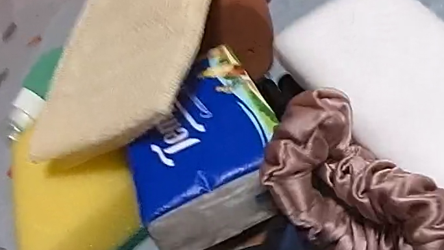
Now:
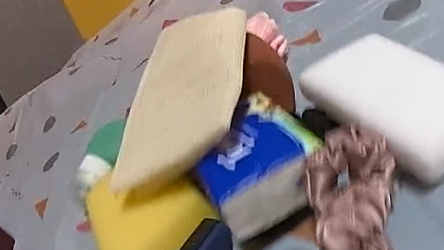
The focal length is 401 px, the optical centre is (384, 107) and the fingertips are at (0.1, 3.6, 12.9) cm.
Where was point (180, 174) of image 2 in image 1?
[109, 150]
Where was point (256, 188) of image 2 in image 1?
[196, 203]
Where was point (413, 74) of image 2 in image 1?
[432, 51]
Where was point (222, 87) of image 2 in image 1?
[174, 38]
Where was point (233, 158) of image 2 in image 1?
[173, 148]
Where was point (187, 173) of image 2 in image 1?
[118, 150]
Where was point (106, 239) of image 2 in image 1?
[23, 211]
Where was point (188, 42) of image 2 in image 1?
out of view
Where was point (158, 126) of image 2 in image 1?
[89, 79]
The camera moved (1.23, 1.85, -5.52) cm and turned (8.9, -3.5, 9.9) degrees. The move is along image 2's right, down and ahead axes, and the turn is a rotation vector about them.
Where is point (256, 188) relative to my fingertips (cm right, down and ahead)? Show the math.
In image 1: (196, 203)
Lens distortion: noticeable, but triangulation still works here
With the camera's turn undone = (196, 203) rotated by (-8.9, 3.5, -9.9) degrees = (240, 299)
Parallax in y = 299 − 188 = 111 px
Pixels from centre = 299 − 107 = 192 px
Depth = (focal length × move down − pixels from centre × move ahead) / parallax = (401 × 1.85 − 192 × (-5.52)) / 111 = (741.85 − (-1059.84)) / 111 = 1801.69 / 111 = 16.2 cm
Right of the camera ≈ -5.5 cm
Down from the camera ≈ 3.4 cm
From the fingertips = (right, down, depth) − fingertips = (-5.5, 3.4, 16.2) − (0.1, 3.6, 12.9) = (-5.6, -0.2, 3.3) cm
If I closed now, would that point be between the fingertips? no
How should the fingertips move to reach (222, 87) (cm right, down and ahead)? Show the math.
In image 1: (174, 38)
Lens distortion: noticeable, but triangulation still works here
With the camera's turn undone = (174, 38) rotated by (-8.9, 3.5, -9.9) degrees = (203, 135)
Parallax in y = 135 − 87 = 48 px
Pixels from centre = 135 − 107 = 28 px
Depth = (focal length × move down − pixels from centre × move ahead) / parallax = (401 × 1.85 − 28 × (-5.52)) / 48 = (741.85 − (-154.56)) / 48 = 896.41 / 48 = 18.7 cm
Right of the camera ≈ -8.0 cm
Down from the camera ≈ -1.0 cm
From the fingertips = (right, down, depth) − fingertips = (-8.0, -1.0, 18.7) − (0.1, 3.6, 12.9) = (-8.1, -4.6, 5.8) cm
If I closed now, would that point be between the fingertips? no
